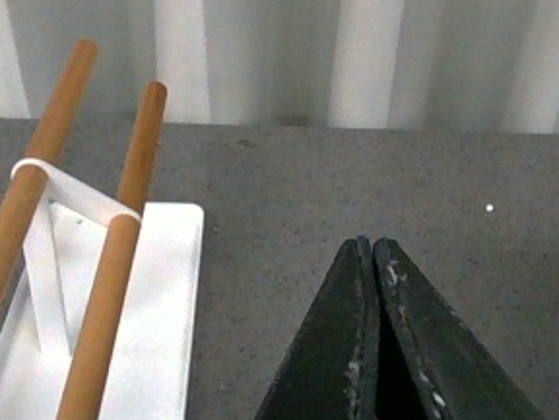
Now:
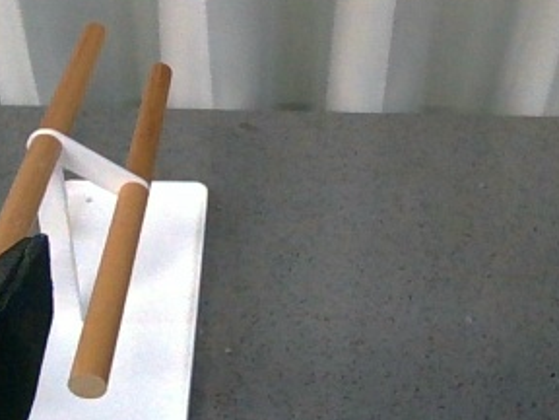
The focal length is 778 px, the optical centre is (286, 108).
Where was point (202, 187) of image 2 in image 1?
[198, 209]
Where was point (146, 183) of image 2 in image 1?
[137, 214]
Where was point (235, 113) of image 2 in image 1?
[233, 129]
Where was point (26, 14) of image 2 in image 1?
[16, 25]
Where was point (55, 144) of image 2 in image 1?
[40, 175]
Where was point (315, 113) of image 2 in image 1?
[316, 129]
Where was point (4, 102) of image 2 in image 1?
out of view
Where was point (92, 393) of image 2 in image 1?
out of view
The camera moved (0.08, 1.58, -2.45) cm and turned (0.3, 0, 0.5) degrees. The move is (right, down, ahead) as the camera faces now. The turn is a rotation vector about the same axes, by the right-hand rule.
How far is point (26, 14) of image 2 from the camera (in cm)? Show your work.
In image 1: (16, 25)
Lens distortion: small
With the camera's turn undone = (16, 25) rotated by (-0.3, 0, -0.5) degrees = (15, 31)
Disparity in y = 31 - 14 = 17 px
Pixels from centre = 31 - 108 = -77 px
Depth = (focal length * move down - pixels from centre * move ahead) / disparity = (778 * 1.58 - (-77) * (-2.45)) / 17 = (1229.24 - 188.65) / 17 = 1040.59 / 17 = 61.2 cm
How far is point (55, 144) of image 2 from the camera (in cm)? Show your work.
In image 1: (40, 175)
Lens distortion: small
With the camera's turn undone = (40, 175) rotated by (-0.3, 0, -0.5) degrees = (40, 181)
Disparity in y = 181 - 144 = 37 px
Pixels from centre = 181 - 108 = 73 px
Depth = (focal length * move down - pixels from centre * move ahead) / disparity = (778 * 1.58 - 73 * (-2.45)) / 37 = (1229.24 - (-178.85)) / 37 = 1408.09 / 37 = 38.1 cm
